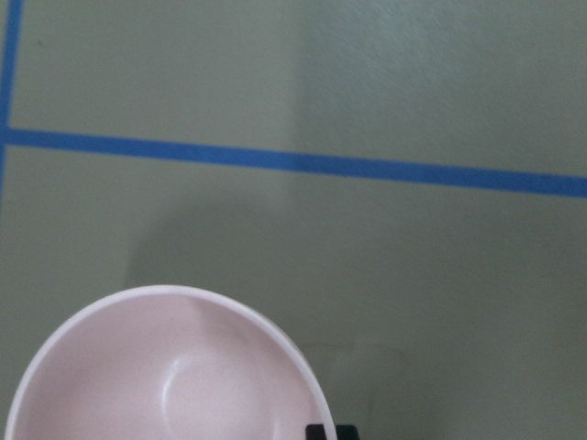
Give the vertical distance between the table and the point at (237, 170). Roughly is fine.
0.00 m
